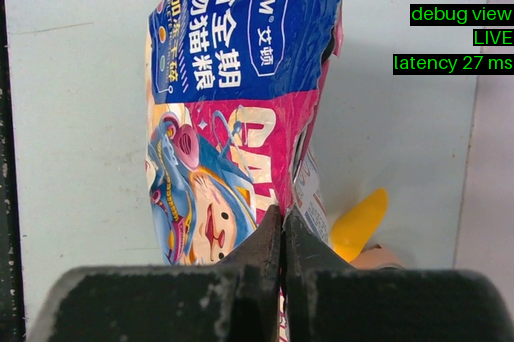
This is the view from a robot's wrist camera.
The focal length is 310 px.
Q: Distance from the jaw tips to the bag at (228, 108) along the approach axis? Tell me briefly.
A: About 1.9 inches, forward only.
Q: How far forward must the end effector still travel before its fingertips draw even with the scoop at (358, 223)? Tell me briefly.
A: Around 6.0 inches to go.
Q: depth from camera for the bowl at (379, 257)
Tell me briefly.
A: The camera is 19.7 inches from the bowl at (379, 257).
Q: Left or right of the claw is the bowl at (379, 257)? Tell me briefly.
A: Pretty sure it's right.
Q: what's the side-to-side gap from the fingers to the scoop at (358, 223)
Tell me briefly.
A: It comes to 4.3 inches right.
